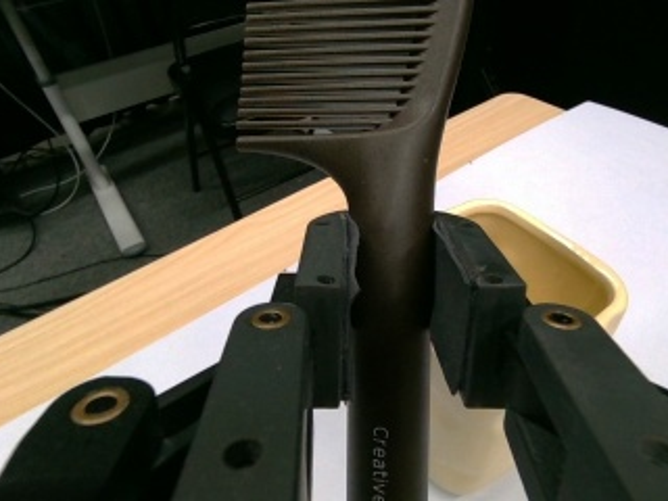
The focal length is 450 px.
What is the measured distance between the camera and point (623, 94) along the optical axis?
1.08m

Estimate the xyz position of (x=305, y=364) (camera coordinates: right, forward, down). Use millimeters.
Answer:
(-4, 64, 16)

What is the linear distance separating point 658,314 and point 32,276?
1.48m

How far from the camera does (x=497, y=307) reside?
0.248 feet

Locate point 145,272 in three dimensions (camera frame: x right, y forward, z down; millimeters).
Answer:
(-155, 383, 18)

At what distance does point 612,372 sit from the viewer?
5.8 cm

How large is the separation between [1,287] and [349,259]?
1521 millimetres

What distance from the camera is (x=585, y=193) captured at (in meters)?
0.37

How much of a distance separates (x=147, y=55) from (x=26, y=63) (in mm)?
384

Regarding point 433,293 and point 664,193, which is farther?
point 664,193

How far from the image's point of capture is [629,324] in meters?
0.28

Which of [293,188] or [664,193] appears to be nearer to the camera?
[664,193]

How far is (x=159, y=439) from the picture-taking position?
6.4 cm

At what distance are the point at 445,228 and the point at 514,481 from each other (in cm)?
18.1

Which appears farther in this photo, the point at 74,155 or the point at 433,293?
the point at 74,155

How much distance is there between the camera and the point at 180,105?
76.27 inches

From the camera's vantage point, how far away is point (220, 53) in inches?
48.38

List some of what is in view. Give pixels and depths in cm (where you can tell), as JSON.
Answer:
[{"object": "dark brown comb", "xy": [391, 157], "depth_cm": 9.5}, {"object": "cup", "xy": [531, 282]}]
